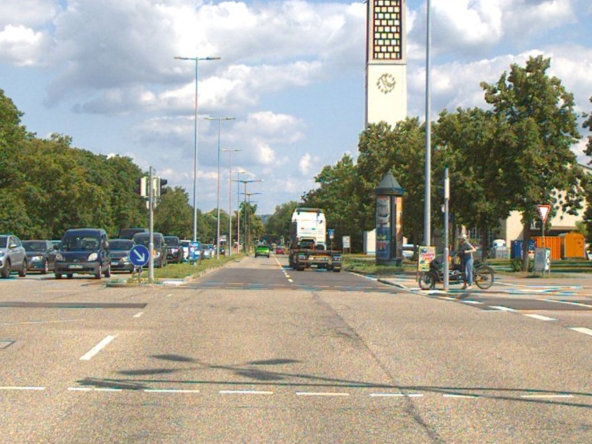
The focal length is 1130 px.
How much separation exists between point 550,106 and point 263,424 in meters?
47.2

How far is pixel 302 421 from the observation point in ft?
29.4

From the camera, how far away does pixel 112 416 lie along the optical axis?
8.98 meters

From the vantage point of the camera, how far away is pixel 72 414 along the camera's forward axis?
904 centimetres

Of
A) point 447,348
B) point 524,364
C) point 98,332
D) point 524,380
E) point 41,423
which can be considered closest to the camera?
point 41,423

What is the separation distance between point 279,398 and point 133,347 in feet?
14.0

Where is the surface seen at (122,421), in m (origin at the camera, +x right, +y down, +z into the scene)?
(-1.36, 1.48, 8.82)

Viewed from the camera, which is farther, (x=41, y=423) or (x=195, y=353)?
(x=195, y=353)

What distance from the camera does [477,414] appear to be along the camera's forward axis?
9.43m

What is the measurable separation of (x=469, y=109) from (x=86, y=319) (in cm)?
5122

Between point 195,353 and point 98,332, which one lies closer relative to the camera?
point 195,353

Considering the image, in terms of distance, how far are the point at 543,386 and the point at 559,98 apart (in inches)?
1779

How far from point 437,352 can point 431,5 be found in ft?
95.9

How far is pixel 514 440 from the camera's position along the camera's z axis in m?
8.35

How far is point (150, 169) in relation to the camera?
116 feet

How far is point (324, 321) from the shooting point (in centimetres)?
1818

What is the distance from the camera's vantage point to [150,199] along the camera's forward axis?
117ft

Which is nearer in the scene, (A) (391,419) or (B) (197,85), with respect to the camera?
(A) (391,419)

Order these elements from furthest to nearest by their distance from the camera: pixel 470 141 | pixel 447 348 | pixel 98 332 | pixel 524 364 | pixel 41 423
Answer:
1. pixel 470 141
2. pixel 98 332
3. pixel 447 348
4. pixel 524 364
5. pixel 41 423

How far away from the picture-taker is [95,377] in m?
11.1

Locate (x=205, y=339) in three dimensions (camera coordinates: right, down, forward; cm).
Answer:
(-120, 149, 1505)

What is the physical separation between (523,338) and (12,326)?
7462 mm

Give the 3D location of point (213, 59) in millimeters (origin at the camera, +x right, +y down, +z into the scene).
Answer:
(-4247, -7905, 57798)
